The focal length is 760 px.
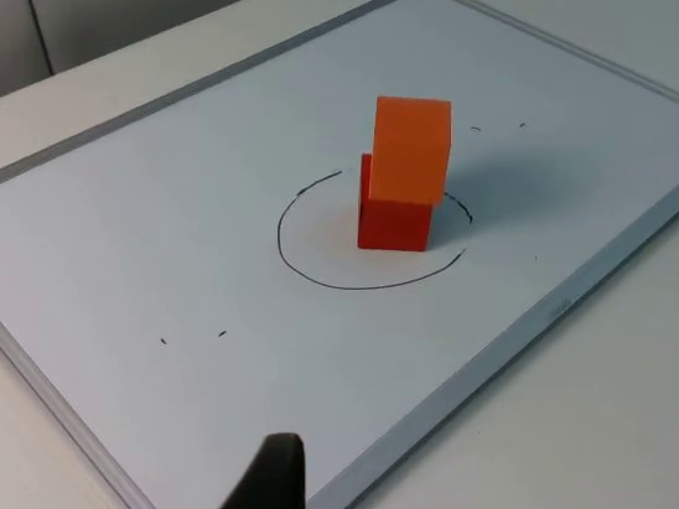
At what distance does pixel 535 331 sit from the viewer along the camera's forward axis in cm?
49.9

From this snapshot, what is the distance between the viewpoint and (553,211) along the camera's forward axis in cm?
57.9

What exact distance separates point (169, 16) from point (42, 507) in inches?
23.19

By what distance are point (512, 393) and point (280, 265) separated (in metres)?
0.18

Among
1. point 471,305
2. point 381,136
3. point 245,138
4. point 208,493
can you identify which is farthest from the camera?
point 245,138

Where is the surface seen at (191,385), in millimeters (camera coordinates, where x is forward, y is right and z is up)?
(462, -90, -80)

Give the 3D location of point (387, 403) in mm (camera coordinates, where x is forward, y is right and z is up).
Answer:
(456, 29, -90)

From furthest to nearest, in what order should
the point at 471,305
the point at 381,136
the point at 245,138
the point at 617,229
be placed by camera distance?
the point at 245,138 > the point at 617,229 > the point at 471,305 > the point at 381,136

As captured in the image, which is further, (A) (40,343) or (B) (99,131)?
(B) (99,131)

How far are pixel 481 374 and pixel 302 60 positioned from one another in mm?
388

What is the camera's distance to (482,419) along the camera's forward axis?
0.46 meters

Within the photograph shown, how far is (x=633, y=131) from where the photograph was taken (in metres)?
0.66

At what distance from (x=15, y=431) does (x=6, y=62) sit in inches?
17.42

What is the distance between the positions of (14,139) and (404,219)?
13.78 inches

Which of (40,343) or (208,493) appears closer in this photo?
(208,493)

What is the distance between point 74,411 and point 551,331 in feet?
1.00

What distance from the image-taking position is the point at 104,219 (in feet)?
1.86

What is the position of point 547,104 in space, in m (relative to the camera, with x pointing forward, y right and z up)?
(0.681, 0.184, 0.133)

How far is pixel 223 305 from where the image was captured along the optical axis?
19.92 inches

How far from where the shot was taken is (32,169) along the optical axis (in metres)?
0.61

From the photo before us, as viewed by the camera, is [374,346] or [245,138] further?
[245,138]

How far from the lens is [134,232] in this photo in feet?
1.83

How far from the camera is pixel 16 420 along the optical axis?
450mm
